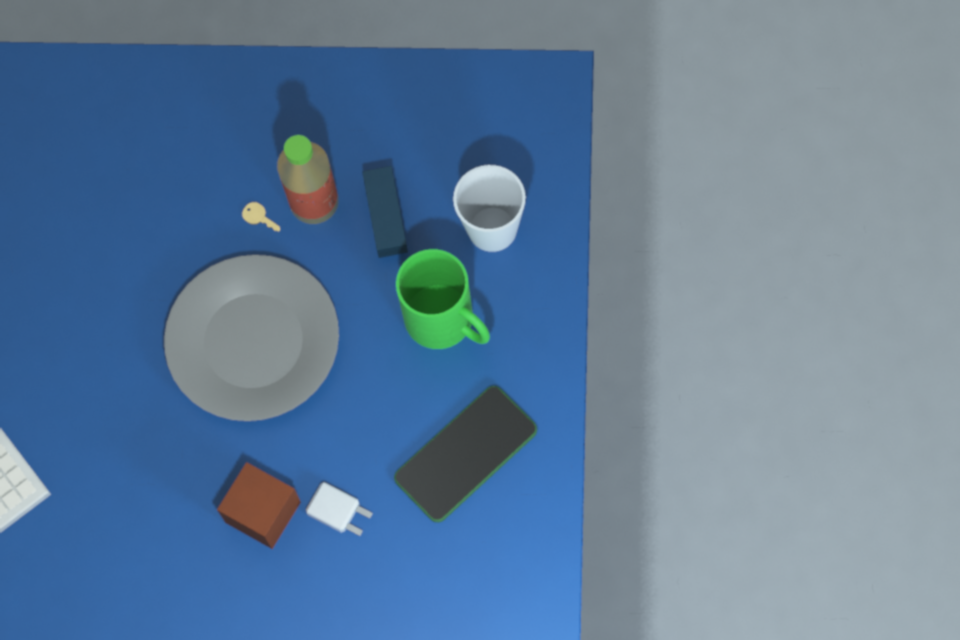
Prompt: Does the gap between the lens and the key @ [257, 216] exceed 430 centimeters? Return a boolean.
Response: False

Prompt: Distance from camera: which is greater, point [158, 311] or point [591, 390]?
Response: Point [591, 390]

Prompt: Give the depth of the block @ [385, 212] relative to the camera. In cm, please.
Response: 242 centimeters

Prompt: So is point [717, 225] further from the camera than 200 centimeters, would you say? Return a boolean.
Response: True

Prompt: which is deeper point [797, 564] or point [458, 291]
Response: Point [797, 564]

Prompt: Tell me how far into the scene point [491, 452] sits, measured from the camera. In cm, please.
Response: 234 centimeters

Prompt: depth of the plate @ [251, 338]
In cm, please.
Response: 240 centimeters

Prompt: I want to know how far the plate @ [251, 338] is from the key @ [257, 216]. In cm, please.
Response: 15 centimeters

